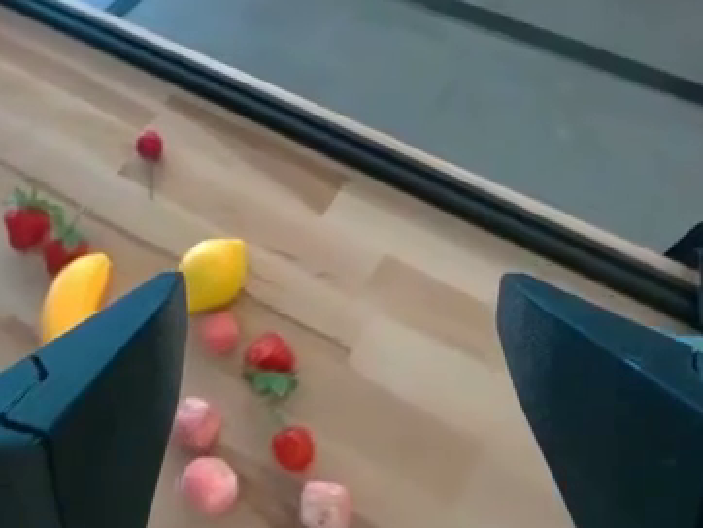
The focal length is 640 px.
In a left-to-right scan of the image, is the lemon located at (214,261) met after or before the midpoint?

before

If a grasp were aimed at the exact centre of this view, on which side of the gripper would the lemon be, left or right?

left

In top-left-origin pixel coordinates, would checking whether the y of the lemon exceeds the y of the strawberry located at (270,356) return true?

no

